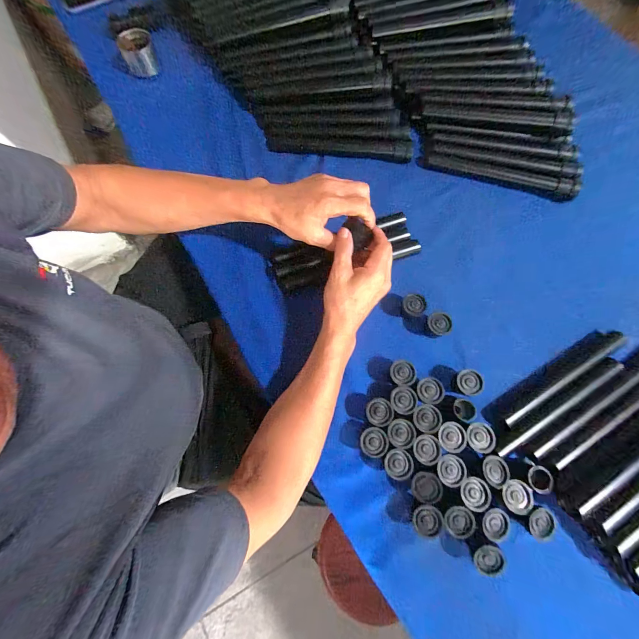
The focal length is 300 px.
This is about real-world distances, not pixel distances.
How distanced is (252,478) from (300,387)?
4.48 inches

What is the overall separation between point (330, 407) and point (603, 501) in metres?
0.336

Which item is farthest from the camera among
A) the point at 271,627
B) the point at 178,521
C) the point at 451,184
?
the point at 271,627

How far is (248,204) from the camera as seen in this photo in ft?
1.230

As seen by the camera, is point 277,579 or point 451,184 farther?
point 277,579

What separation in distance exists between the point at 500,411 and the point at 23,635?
1.534 ft

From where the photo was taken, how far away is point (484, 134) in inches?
20.68

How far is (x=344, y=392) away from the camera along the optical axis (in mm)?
429

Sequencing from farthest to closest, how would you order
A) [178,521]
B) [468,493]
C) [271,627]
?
[271,627] → [468,493] → [178,521]

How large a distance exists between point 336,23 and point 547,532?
0.851 m

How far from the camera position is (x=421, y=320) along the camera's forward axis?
1.476 feet

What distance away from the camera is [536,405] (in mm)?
401

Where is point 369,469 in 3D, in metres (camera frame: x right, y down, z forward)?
(0.066, 0.195, 0.391)

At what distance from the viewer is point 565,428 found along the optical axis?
39.2 centimetres

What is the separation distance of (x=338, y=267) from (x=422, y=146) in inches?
13.07

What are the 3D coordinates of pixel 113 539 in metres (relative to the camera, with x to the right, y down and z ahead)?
(-0.138, 0.148, 0.201)

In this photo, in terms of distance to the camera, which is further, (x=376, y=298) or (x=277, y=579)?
(x=277, y=579)

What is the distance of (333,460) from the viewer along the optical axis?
0.406m

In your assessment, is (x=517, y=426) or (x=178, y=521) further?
(x=517, y=426)

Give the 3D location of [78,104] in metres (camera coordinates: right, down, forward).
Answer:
(-0.999, -0.891, 1.243)

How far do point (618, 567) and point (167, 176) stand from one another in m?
0.712

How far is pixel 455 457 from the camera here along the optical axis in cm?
37.4

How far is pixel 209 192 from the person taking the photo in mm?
373
